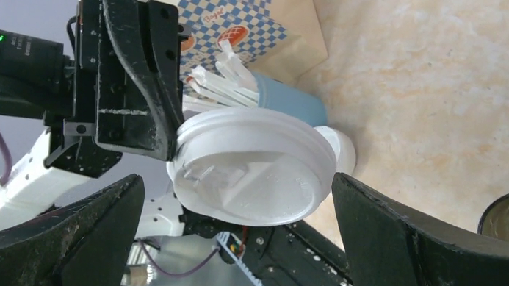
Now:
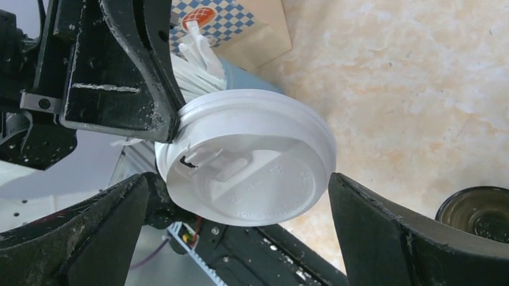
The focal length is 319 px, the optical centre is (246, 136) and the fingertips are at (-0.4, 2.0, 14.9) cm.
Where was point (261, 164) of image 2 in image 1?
[257, 174]
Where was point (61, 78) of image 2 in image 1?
[92, 104]
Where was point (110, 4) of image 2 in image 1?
[118, 36]
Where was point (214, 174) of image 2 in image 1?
[218, 184]
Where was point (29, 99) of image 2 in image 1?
[69, 127]
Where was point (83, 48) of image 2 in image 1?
[104, 77]
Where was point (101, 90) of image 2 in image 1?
[120, 114]
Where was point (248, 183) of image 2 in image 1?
[251, 190]
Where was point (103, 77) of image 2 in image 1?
[124, 100]
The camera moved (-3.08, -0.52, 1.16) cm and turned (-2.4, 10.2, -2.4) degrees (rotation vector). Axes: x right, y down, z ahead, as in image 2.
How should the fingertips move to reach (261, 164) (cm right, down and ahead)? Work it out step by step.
In image 1: (257, 174)
Lens distortion: small
Corrected for the turn = (257, 174) rotated by (2.4, -10.2, 2.4) degrees = (199, 160)
Disparity in x = 199 - 261 = -62 px
Pixels from centre = 199 - 246 = -47 px
Depth = (focal length · move right - pixels from centre · move ahead) / disparity = (319 · (-3.08) - (-47) · 1.16) / (-62) = (-982.52 - (-54.52)) / (-62) = -928 / (-62) = 15.0 cm
Right of the camera = (x - centre x) · depth / focal length = (261 - 246) · 15.0 / 319 = 0.7 cm
Down from the camera = (y - centre y) · depth / focal length = (164 - 136) · 15.0 / 319 = 1.3 cm
Offset = (right, down, depth) - fingertips = (0.7, 1.3, 15.0) - (-0.4, 2.0, 14.9) = (1.1, -0.7, 0.1) cm
Between the fingers? maybe
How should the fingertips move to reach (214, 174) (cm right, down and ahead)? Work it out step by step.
In image 1: (218, 184)
Lens distortion: small
Corrected for the turn = (218, 184) rotated by (2.4, -10.2, 2.4) degrees = (158, 169)
Disparity in x = 158 - 214 = -56 px
Pixels from centre = 158 - 246 = -88 px
Depth = (focal length · move right - pixels from centre · move ahead) / disparity = (319 · (-3.08) - (-88) · 1.16) / (-56) = (-982.52 - (-102.08)) / (-56) = -880.44 / (-56) = 15.7 cm
Right of the camera = (x - centre x) · depth / focal length = (214 - 246) · 15.7 / 319 = -1.6 cm
Down from the camera = (y - centre y) · depth / focal length = (174 - 136) · 15.7 / 319 = 1.9 cm
Offset = (right, down, depth) - fingertips = (-1.6, 1.9, 15.7) - (-0.4, 2.0, 14.9) = (-1.2, -0.1, 0.8) cm
Between the fingers? maybe
